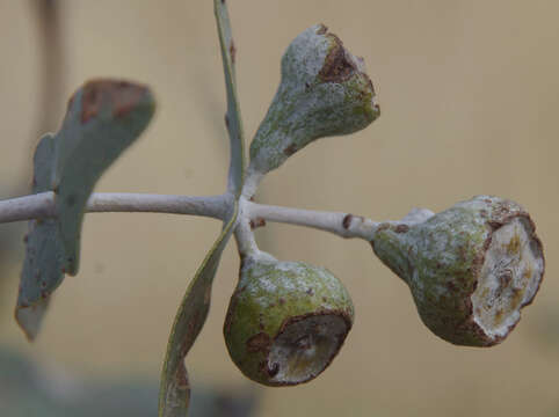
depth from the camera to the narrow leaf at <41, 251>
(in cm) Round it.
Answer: 8
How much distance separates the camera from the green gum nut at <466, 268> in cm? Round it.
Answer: 7
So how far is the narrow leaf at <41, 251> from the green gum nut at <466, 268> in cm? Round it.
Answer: 3
